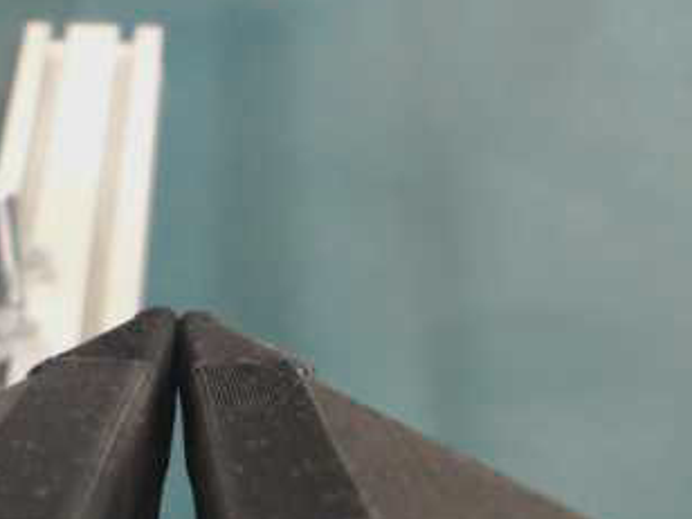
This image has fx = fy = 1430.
pixel (313, 452) compared to the rail at (86, 140), nearer - Pixel (313, 452).
pixel (522, 367) camera depth - 53 cm.
pixel (171, 326) or pixel (180, 97) in front - Pixel (171, 326).
true distance pixel (194, 225) to the rail at (86, 140) - 6 cm.
camera depth of pixel (10, 28) - 65 cm.
pixel (171, 214) ↔ pixel (10, 28) distance - 14 cm.
